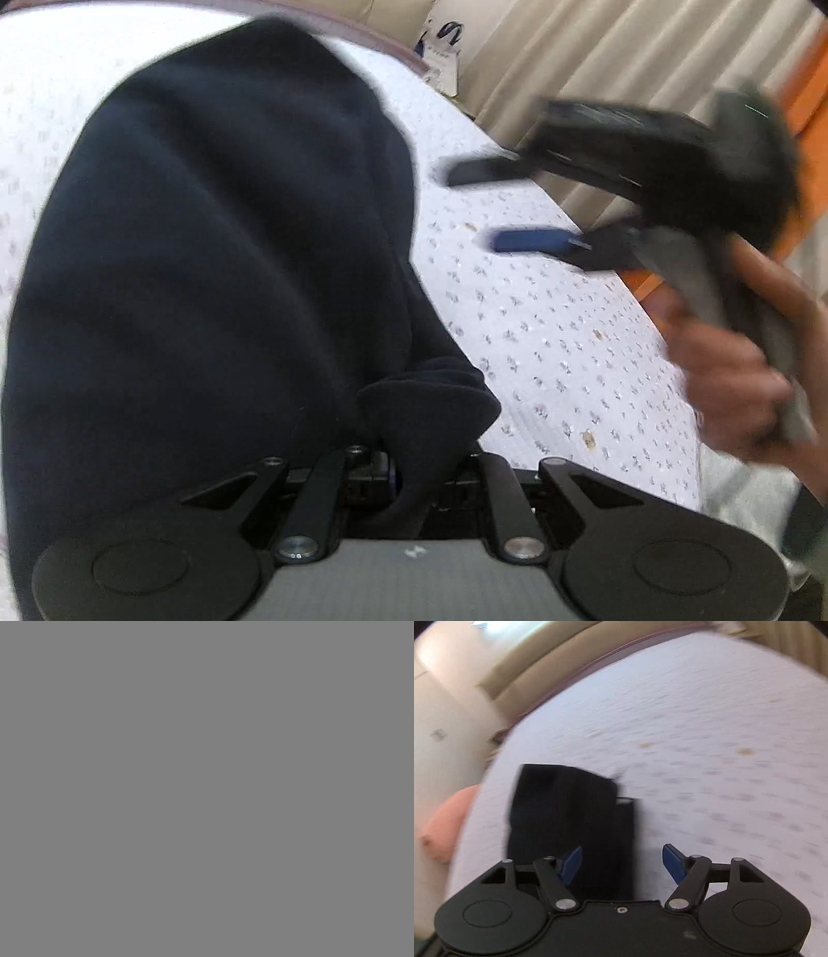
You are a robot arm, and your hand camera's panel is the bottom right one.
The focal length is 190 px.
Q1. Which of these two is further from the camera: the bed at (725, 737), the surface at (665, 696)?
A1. the surface at (665, 696)

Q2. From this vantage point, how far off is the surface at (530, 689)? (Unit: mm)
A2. 1232 millimeters

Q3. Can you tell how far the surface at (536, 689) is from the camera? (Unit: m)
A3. 1.235 meters

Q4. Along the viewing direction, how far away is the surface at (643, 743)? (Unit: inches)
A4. 17.3 inches

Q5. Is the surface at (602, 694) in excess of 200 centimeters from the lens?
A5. no

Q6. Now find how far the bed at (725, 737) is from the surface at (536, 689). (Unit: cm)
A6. 148.9 centimeters

